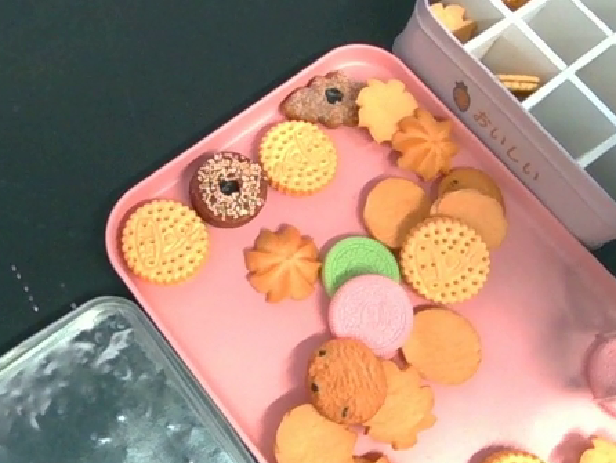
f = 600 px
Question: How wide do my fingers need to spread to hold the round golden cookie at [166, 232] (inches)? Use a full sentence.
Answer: The estimated width of the round golden cookie at [166, 232] is 1.9in.

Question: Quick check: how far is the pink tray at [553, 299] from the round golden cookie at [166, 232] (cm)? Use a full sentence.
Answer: The 3D distance between the pink tray at [553, 299] and the round golden cookie at [166, 232] comes to 22.5cm.

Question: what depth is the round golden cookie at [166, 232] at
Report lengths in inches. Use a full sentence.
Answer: From where the picture was taken, the round golden cookie at [166, 232] is about 13.1in away.

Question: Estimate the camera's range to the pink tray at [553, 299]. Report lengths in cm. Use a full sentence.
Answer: From the lens, the pink tray at [553, 299] is about 34.4cm away.

